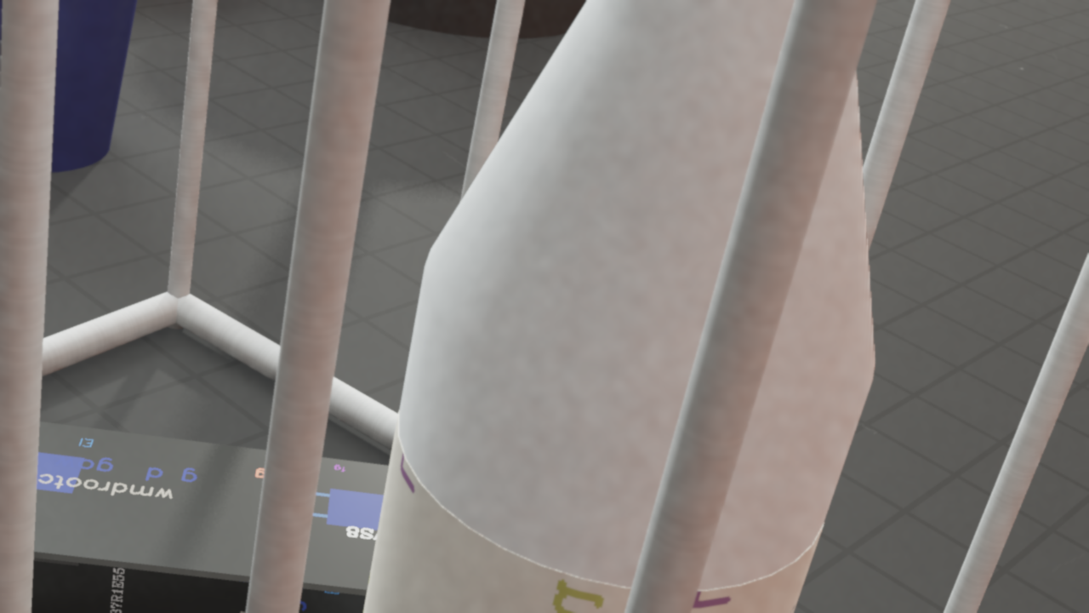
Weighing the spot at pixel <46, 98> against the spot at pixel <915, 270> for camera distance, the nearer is the spot at pixel <46, 98>.
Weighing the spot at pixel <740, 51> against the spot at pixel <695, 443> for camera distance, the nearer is the spot at pixel <695, 443>.
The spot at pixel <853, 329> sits 7.3 inches from the camera.
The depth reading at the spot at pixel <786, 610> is 8.0 inches.
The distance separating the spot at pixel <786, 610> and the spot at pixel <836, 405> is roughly 1.4 inches.
